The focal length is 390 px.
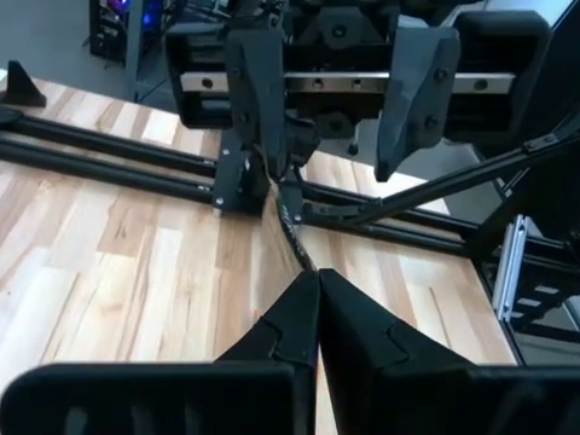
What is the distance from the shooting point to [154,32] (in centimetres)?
196.7

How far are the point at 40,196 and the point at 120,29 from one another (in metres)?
1.912

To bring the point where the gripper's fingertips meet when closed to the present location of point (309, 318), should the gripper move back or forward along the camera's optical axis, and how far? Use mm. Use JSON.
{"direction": "back", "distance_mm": 34}

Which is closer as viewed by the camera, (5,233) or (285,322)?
(285,322)

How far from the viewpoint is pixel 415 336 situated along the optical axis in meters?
0.067

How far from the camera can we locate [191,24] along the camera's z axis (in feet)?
0.670

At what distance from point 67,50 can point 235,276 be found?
220.3 cm

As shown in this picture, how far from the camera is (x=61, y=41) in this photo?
211.9 centimetres

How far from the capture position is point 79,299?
38.2 centimetres

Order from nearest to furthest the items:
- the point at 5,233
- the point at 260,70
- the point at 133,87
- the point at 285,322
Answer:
the point at 285,322
the point at 260,70
the point at 5,233
the point at 133,87

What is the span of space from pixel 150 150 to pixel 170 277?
0.199 metres

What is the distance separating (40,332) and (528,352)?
59.8 cm

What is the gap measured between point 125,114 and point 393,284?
1.563 feet

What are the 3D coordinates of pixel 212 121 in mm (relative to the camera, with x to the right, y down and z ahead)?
(-47, -58, 237)

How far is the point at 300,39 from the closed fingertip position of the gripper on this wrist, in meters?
0.150

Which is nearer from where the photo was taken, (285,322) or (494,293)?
(285,322)

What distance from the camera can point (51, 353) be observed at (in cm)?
34.0

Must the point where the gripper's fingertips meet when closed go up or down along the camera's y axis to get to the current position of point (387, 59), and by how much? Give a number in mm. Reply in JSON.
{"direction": "up", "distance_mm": 101}

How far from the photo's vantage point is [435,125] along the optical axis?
7.71 inches

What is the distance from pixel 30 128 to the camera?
1.633 feet

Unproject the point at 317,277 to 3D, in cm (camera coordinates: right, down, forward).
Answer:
(0.7, 1.5, 10.0)

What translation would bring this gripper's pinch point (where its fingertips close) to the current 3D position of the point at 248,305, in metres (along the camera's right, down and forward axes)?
(-0.056, 0.079, 0.331)

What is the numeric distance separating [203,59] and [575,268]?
0.742 metres

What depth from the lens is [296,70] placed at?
0.210 m

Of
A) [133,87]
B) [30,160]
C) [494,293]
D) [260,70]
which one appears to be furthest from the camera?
[133,87]

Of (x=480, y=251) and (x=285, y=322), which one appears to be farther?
(x=480, y=251)

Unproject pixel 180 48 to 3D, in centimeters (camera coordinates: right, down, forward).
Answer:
(-6.0, -9.2, 21.3)
